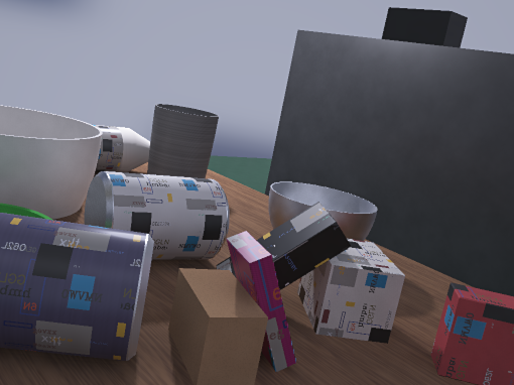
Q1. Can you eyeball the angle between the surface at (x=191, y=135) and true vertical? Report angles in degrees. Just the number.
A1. 2

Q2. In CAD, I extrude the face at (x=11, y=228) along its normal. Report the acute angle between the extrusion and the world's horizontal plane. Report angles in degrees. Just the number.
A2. 72

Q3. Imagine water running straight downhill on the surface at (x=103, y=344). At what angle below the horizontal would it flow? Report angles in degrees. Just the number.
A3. 66

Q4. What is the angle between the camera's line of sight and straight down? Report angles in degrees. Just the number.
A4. 78

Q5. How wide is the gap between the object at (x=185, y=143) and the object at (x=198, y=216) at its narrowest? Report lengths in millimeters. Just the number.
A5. 191

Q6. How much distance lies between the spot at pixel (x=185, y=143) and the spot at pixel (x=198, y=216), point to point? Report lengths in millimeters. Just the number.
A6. 268

